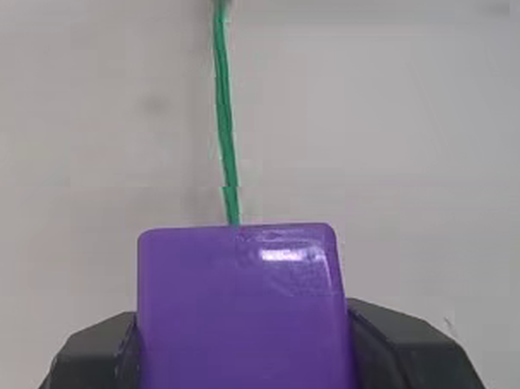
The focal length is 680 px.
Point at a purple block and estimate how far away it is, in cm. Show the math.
Pixel: (242, 307)
Edges: (142, 358), (348, 350)
Apparent size = √((348 - 142)² + (358 - 350)²) = 206 px
Physical size ≈ 2.6 cm
Depth = focal length · physical size / apparent size = 680 · 2.6 / 206 = 8.6 cm
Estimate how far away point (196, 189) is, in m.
0.14
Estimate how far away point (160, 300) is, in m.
0.09
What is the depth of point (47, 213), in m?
0.14
